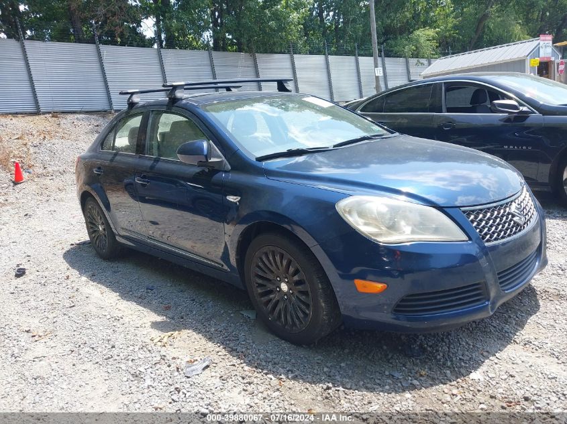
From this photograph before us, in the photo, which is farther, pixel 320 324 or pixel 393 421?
pixel 320 324

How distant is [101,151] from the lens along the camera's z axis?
17.1 feet

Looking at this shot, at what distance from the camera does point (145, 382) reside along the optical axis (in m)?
3.03

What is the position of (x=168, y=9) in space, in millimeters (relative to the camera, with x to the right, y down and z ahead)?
(-5018, -8863, 21391)

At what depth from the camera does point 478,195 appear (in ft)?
9.61

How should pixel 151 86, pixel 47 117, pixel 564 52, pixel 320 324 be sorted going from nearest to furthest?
pixel 320 324
pixel 47 117
pixel 151 86
pixel 564 52

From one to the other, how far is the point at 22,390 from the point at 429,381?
2509 millimetres

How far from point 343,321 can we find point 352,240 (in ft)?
1.75

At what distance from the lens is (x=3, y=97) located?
15047 mm

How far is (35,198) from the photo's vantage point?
9.57 metres

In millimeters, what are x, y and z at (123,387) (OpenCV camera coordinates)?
(-980, 1078, 3000)

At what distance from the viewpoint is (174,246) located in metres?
4.16

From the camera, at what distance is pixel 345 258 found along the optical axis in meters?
2.78

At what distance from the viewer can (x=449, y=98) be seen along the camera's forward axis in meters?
6.47

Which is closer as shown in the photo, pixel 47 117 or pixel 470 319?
pixel 470 319

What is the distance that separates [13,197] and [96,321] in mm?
6884

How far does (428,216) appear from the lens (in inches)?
108

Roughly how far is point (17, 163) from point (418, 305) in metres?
10.3

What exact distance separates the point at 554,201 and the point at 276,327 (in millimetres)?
4372

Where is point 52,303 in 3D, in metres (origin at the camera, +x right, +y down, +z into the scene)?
(-2.09, 0.83, 4.43)

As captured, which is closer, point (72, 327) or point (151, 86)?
point (72, 327)

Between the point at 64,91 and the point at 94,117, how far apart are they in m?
1.69

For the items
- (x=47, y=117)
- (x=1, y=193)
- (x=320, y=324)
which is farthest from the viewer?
(x=47, y=117)
